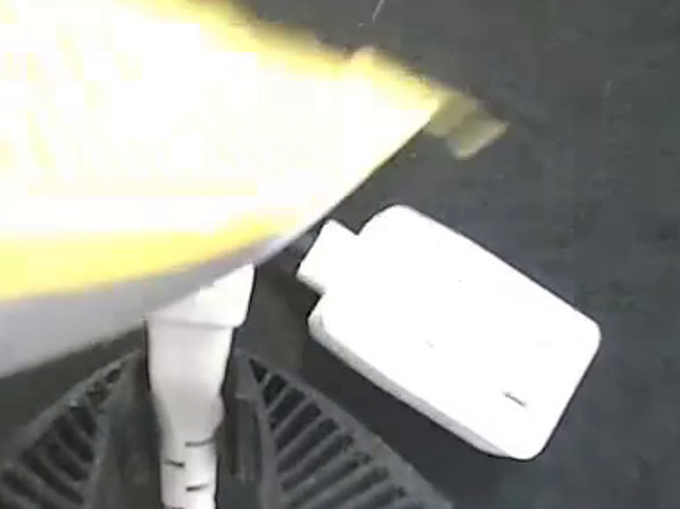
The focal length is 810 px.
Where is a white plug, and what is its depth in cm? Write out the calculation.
Position in the image: (427, 313)
Endpoints: (315, 243), (566, 404)
Apparent span = √((566 − 315)² + (404 − 243)²) = 298 px
Actual span ≈ 5.5 cm
Distance = focal length × actual span ÷ apparent span = 810 × 5.5 ÷ 298 = 14.9 cm
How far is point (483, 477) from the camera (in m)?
0.170
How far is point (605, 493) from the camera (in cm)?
17.2
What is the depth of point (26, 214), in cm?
4.8
